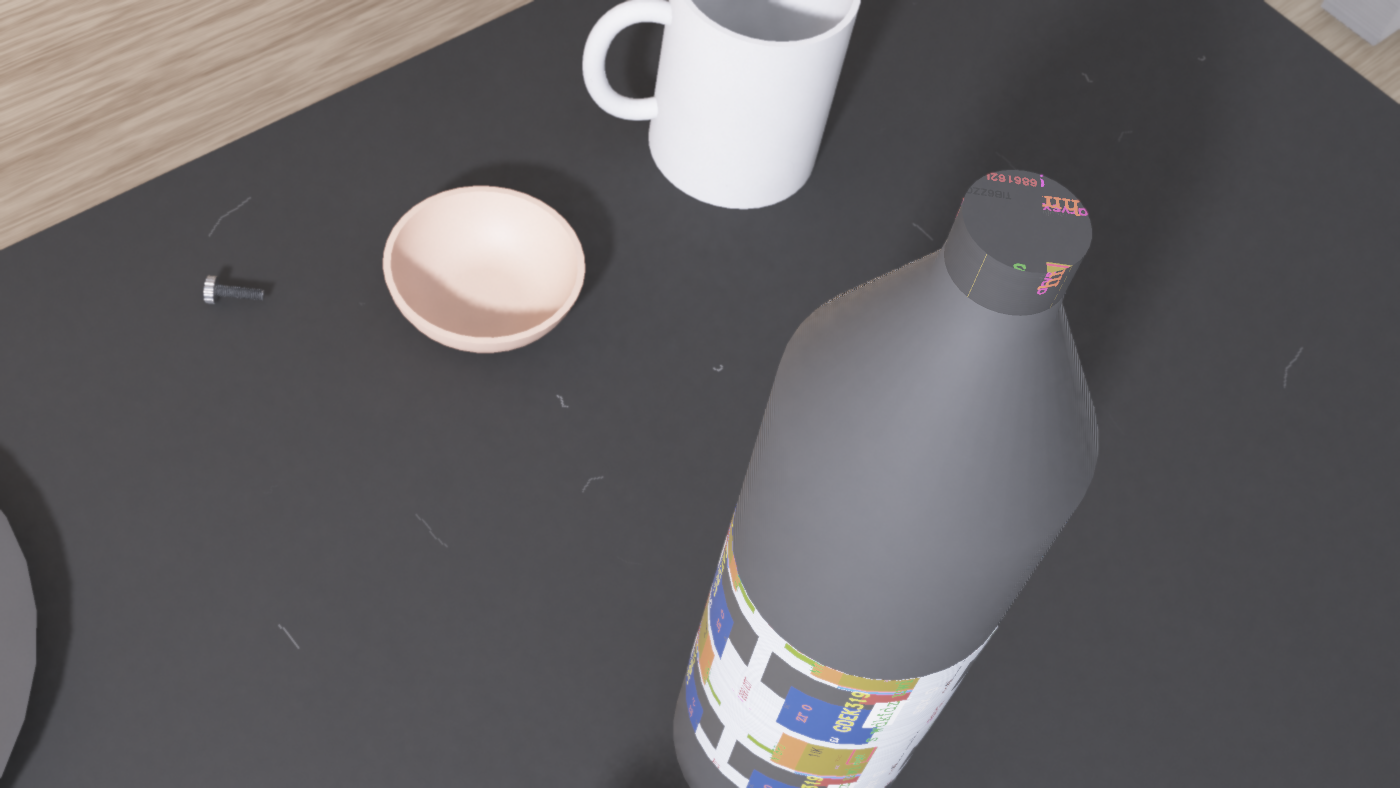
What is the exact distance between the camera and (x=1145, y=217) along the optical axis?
786mm

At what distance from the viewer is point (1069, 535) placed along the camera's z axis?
0.676 m

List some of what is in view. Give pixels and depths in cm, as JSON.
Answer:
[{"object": "bottle", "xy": [895, 502], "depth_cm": 38.7}, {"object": "mug", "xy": [732, 91], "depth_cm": 69.1}]

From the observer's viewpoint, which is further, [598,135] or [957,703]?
[598,135]

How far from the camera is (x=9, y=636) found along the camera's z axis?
0.572 m

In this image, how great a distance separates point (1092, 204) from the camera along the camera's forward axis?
786 mm

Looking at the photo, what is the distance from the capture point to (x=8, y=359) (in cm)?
65.5

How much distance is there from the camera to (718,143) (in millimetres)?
720

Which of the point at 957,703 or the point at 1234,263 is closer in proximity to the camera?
the point at 957,703

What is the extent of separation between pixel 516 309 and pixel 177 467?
160 millimetres

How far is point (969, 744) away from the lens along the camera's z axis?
2.020 feet

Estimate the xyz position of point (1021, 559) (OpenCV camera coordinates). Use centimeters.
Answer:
(8.3, 4.3, 40.6)

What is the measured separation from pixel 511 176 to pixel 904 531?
1.338ft

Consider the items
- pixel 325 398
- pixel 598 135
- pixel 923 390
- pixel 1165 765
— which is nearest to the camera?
pixel 923 390

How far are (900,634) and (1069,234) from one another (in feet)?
0.434

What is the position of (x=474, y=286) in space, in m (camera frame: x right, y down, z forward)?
(-0.101, -0.048, 0.703)

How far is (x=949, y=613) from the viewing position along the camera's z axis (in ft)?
1.382

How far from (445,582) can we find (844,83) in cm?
34.9
